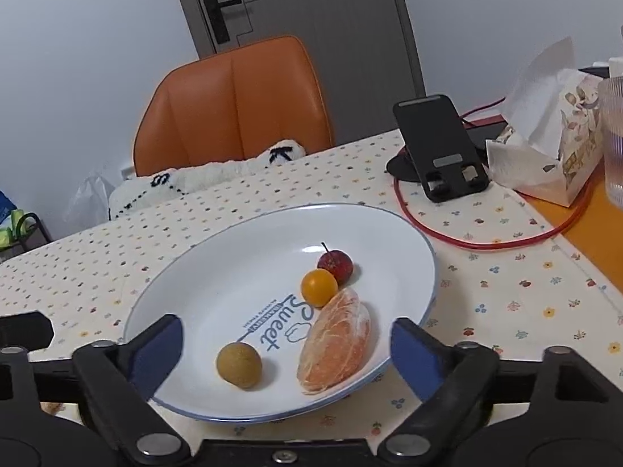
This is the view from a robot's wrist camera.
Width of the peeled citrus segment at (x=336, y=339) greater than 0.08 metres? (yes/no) No.
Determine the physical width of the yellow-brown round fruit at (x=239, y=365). About 0.027 metres.
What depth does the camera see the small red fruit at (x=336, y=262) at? About 0.292 metres.
